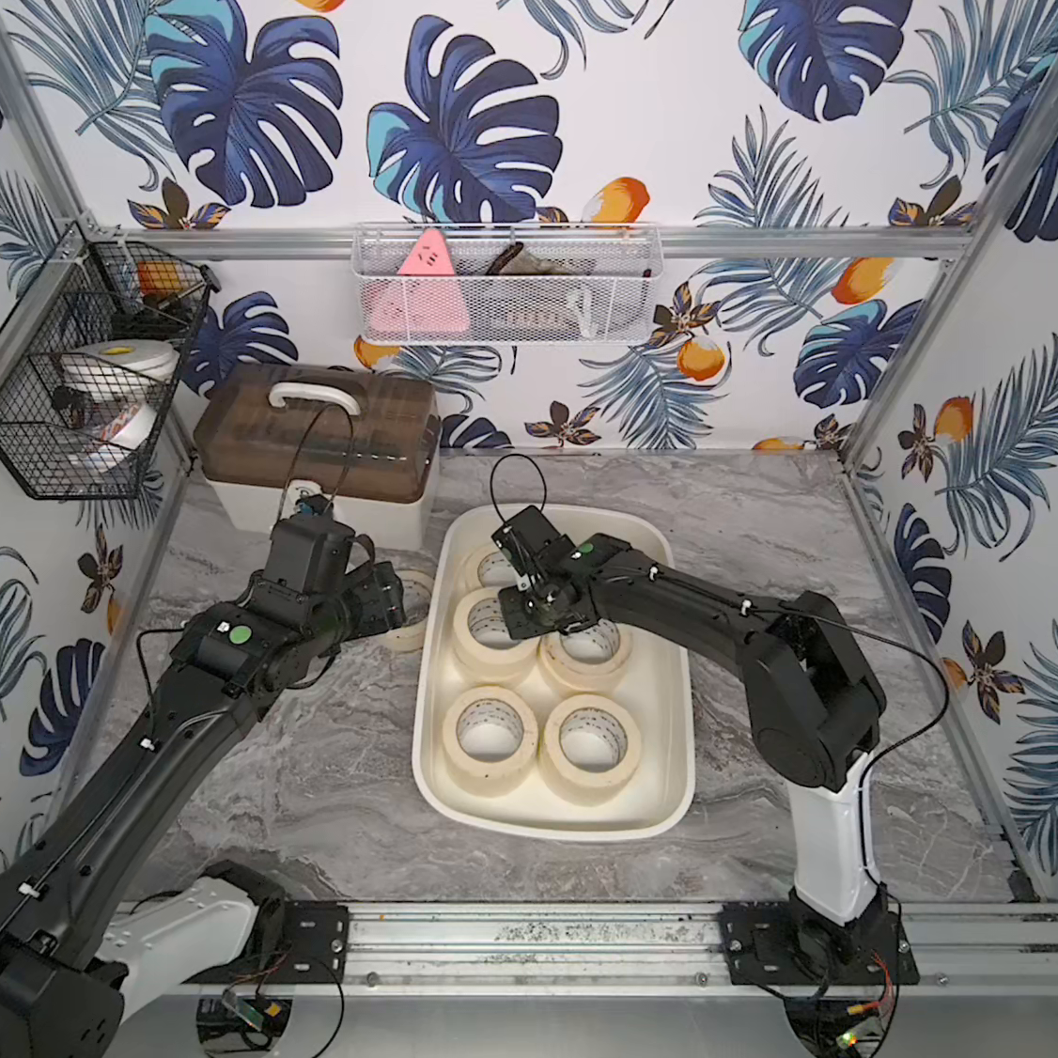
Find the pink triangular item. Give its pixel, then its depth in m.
(426, 300), 0.886 m
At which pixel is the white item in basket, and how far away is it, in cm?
(127, 381), 81.9 cm
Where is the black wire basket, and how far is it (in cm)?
(77, 403), 95.8 cm
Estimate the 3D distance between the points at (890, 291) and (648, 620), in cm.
72.5
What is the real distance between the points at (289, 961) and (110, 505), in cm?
67.7
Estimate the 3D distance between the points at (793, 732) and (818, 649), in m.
0.08
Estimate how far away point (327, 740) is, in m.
0.91
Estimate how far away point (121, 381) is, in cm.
81.8
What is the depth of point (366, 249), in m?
0.94
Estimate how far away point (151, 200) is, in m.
0.92
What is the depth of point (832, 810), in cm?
56.4
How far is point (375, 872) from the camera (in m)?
0.81
